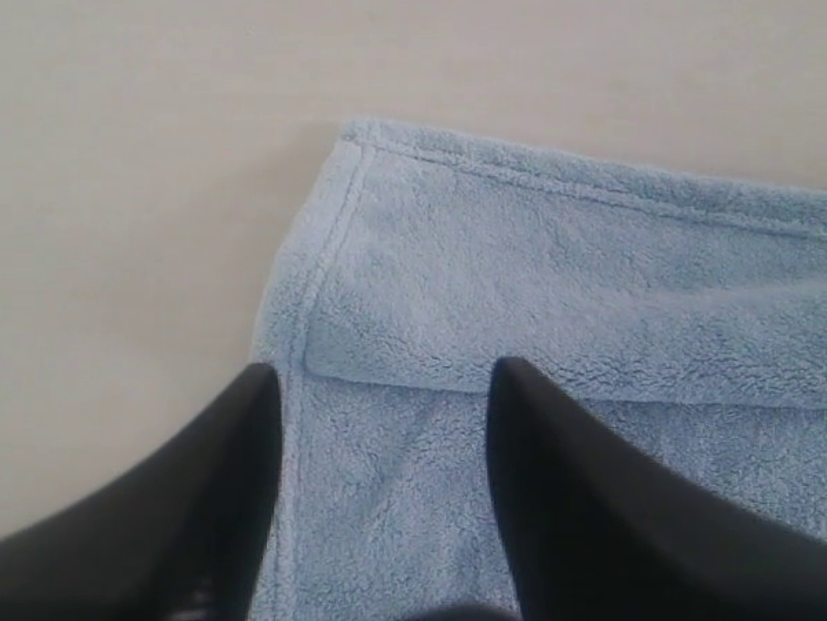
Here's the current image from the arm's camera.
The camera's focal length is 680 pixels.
<question>How far sideways must you move the gripper to be aligned with the towel at [526, 278]? [centimetres] Tell me briefly.</question>
<answer>Should be 6.1 cm right.</answer>
<question>the depth at the towel at [526, 278]? [centimetres] Tell me briefly.</question>
<answer>I'd say 29.8 cm.</answer>
